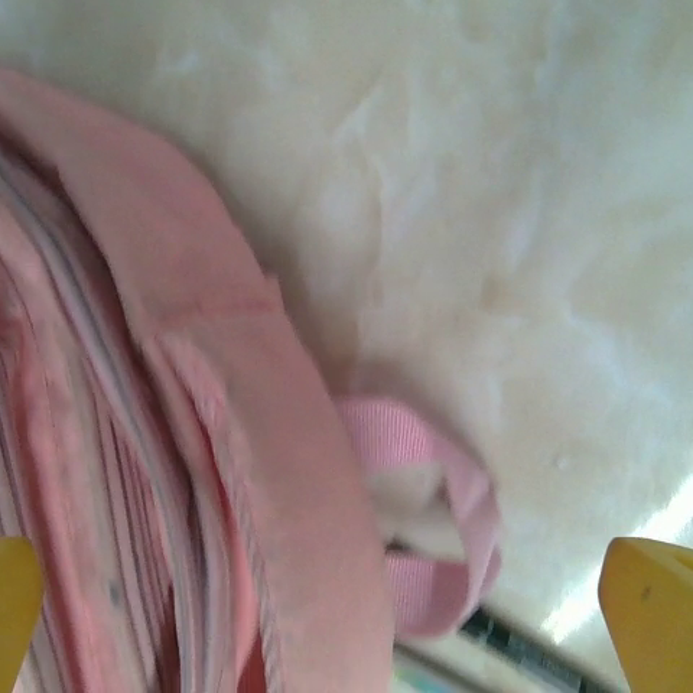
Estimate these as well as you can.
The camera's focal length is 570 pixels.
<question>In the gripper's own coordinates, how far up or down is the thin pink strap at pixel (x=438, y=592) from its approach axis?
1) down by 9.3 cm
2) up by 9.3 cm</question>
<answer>1) down by 9.3 cm</answer>
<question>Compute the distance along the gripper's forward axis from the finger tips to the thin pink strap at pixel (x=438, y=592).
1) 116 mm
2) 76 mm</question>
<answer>2) 76 mm</answer>
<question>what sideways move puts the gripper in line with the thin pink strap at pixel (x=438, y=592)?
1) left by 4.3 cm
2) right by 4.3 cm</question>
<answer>2) right by 4.3 cm</answer>
